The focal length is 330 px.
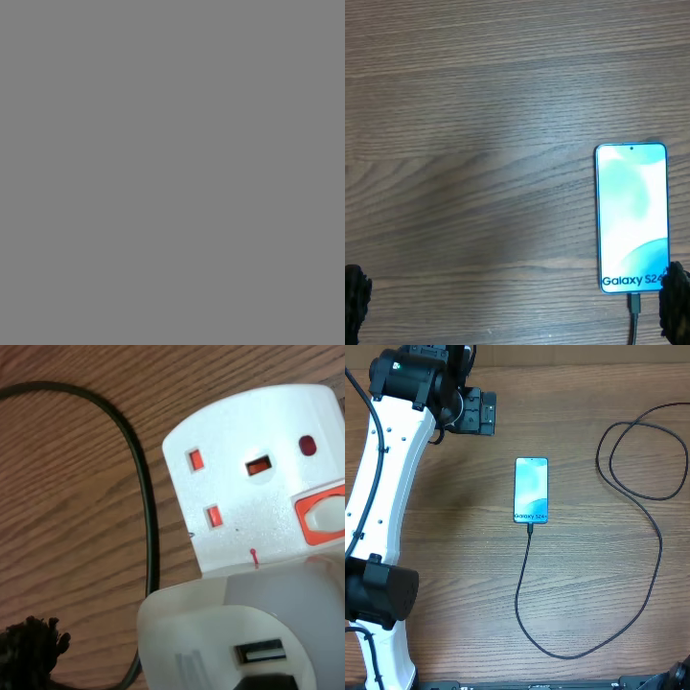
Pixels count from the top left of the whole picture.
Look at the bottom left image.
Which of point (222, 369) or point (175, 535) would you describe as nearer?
point (222, 369)

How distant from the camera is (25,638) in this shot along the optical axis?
0.087 meters

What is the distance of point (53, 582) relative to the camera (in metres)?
0.215

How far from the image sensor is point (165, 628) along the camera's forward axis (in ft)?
0.313

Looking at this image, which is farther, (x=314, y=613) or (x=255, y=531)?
(x=255, y=531)

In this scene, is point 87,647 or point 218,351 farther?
point 87,647

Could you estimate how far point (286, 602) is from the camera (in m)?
0.077

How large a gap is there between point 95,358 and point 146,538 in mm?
100

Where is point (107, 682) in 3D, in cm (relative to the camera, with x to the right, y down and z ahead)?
(-3.6, 9.4, 19.6)

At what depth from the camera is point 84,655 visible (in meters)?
0.205

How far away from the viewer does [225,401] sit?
0.114 metres

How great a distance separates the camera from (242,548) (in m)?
0.115

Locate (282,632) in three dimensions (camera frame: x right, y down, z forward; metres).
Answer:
(0.026, 0.027, 0.076)

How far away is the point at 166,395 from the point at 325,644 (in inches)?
5.05

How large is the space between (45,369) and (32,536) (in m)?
0.101

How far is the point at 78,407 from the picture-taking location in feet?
0.629

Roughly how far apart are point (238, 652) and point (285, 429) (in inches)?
2.73
